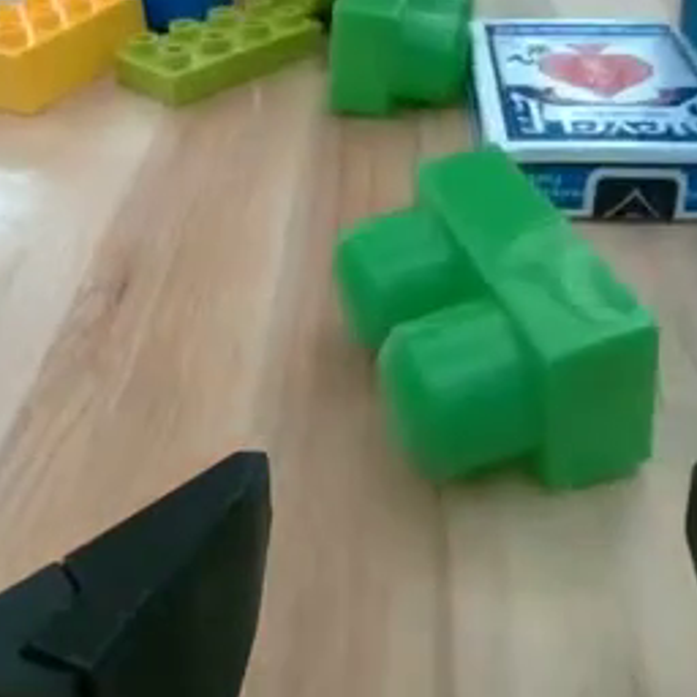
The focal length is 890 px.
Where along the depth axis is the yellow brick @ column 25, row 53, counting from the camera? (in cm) I'd say 25.6 cm.
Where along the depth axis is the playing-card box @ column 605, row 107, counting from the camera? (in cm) I'd say 22.1 cm.
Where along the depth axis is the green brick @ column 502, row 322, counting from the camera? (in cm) I'd say 13.8 cm.
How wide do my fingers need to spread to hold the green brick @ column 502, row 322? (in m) Around 0.042 m, I'd say.
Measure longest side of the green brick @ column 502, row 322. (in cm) Maybe 6.2 cm.
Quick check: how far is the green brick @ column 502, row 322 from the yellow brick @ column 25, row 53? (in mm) I'd say 189 mm.
